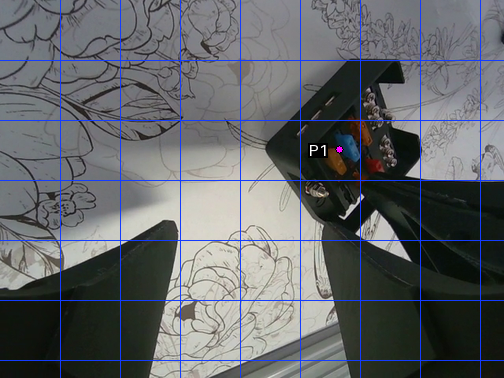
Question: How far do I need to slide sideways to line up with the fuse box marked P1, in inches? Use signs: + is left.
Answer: -2.3

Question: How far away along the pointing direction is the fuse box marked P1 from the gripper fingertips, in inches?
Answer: 2.2

